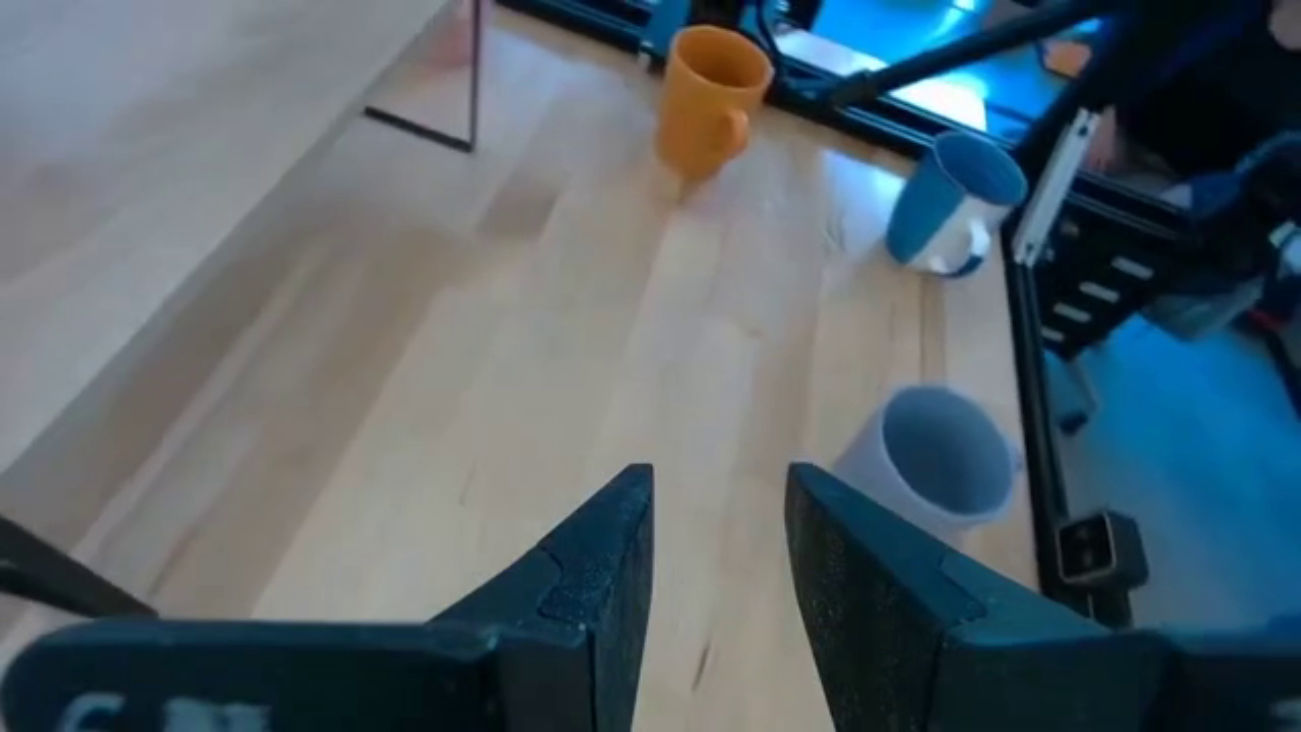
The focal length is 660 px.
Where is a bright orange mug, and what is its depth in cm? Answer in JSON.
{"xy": [720, 68], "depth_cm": 59.1}
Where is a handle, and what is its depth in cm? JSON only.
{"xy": [978, 251], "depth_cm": 54.6}
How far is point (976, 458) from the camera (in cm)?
41.3
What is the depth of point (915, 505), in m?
0.373
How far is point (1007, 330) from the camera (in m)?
0.617
